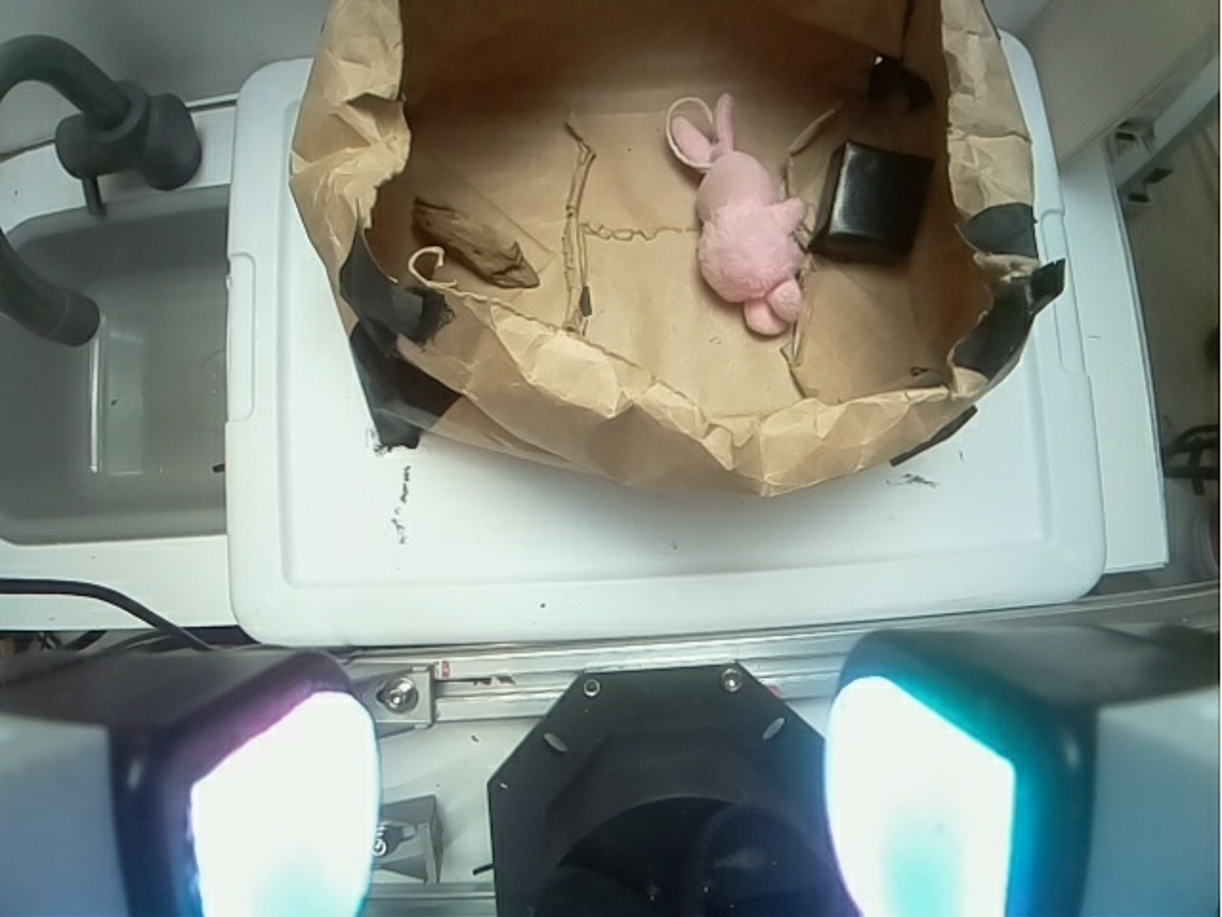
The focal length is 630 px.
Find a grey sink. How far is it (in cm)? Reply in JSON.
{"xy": [98, 384], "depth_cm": 35.8}
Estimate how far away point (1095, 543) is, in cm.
28.2
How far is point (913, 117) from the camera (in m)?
0.27
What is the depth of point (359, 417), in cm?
29.9
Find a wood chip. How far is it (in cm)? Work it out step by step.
Location: (480, 241)
Endpoints: (415, 204), (538, 285)
Apparent size = sqrt((538 - 415)^2 + (285 - 204)^2) = 147 px
Physical size ≈ 6.6 cm
Distance from the camera = focal length * physical size / apparent size = 630 * 6.6 / 147 = 28.3 cm
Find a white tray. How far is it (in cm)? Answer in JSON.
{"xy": [671, 556], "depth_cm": 28.8}
